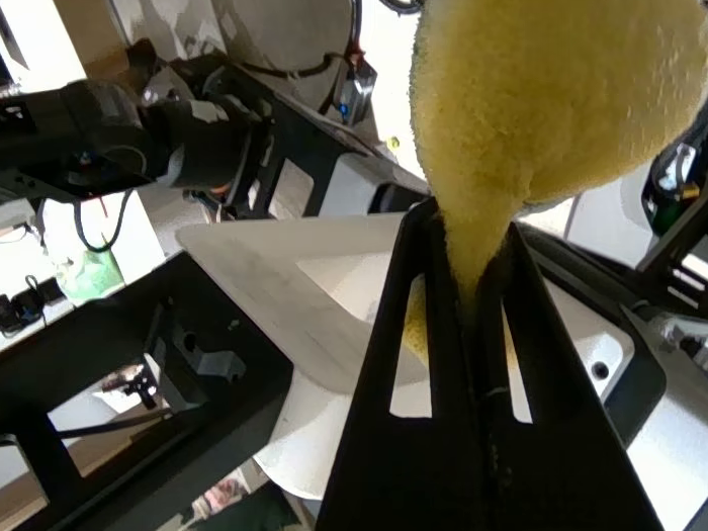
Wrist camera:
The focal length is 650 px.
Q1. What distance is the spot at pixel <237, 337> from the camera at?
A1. 276 millimetres

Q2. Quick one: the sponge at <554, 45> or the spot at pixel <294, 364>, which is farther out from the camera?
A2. the spot at pixel <294, 364>

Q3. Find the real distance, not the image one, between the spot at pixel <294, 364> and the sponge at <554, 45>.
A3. 188 millimetres

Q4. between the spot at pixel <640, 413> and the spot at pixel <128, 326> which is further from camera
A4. the spot at pixel <640, 413>

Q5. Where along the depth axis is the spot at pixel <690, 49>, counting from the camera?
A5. 105 millimetres

